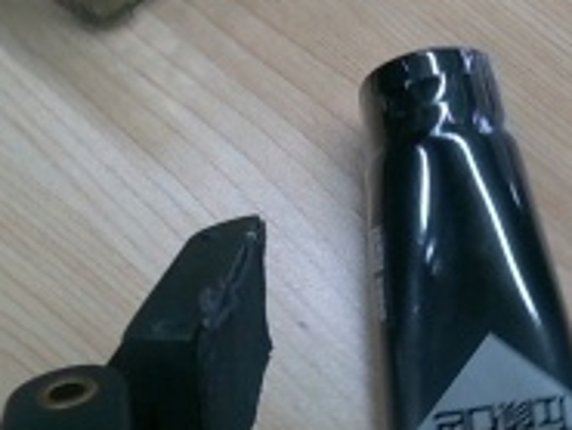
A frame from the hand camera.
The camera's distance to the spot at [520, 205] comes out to 153 mm.
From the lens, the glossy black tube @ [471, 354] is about 145 mm away.
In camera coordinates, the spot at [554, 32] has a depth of 210 mm.
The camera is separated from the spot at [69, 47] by 213 mm.
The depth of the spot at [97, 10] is 207 mm.
